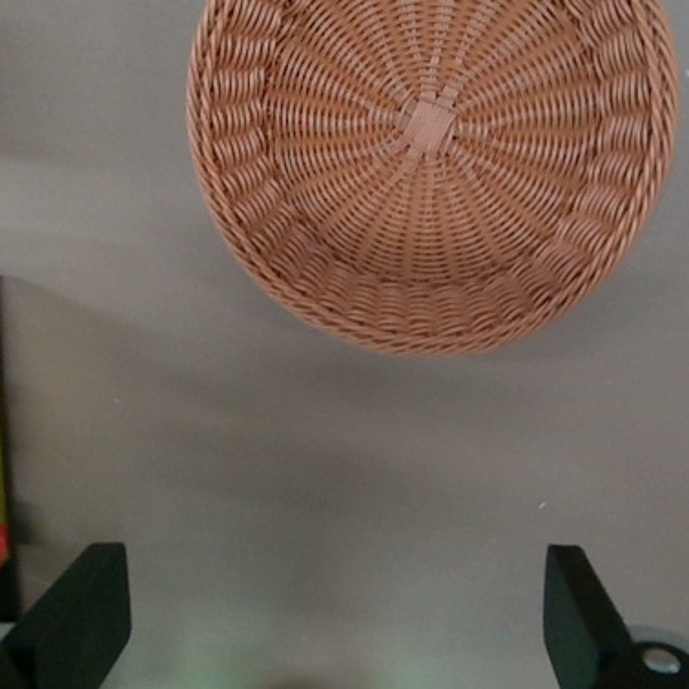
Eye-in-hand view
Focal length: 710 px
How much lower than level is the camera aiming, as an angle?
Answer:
68 deg
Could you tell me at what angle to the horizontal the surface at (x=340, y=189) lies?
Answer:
5 deg
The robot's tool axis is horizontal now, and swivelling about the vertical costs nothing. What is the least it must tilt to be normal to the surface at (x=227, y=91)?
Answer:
28 deg
